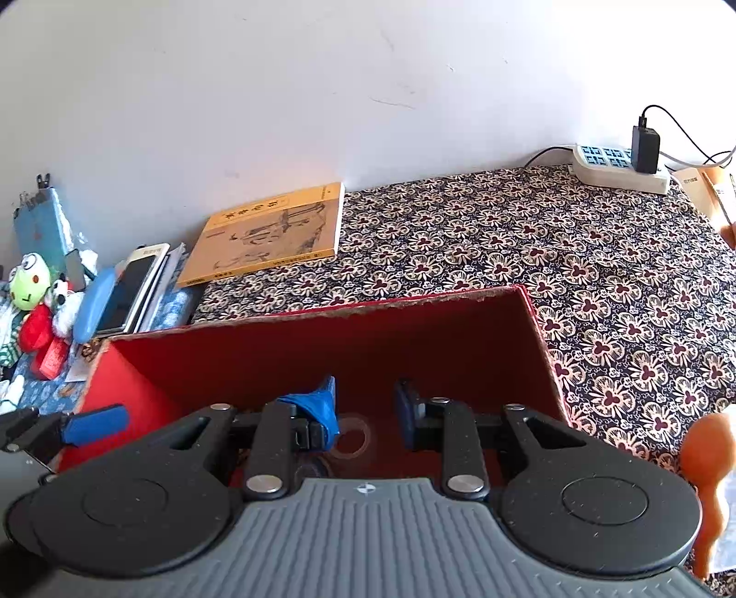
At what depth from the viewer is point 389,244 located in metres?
0.412

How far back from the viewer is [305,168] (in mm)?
508

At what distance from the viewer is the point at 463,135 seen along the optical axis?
0.461 metres

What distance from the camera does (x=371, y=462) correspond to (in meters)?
0.230

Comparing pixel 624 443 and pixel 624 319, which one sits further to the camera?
pixel 624 319

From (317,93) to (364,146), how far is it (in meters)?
0.109

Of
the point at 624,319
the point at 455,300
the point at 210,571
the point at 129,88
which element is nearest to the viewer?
the point at 210,571

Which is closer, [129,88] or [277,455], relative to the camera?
[277,455]

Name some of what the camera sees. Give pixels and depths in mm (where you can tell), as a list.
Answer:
- power strip [616, 172]: 372 mm
- plain white wall [322, 82]: 411 mm
- clear tape roll [352, 437]
- floral tablecloth [552, 258]: 327 mm

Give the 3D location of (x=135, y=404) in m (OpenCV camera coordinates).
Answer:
(-0.189, 0.085, 0.222)

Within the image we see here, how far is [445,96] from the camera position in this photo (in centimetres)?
42.0

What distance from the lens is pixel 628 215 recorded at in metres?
0.351

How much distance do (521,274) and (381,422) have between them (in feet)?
0.679

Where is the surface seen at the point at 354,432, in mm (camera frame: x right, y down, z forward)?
(-10, 98, 240)

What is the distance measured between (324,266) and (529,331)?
29.6 centimetres

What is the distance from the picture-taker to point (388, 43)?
0.369 metres

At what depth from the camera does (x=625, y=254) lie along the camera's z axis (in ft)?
1.020

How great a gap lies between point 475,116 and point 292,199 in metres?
0.310
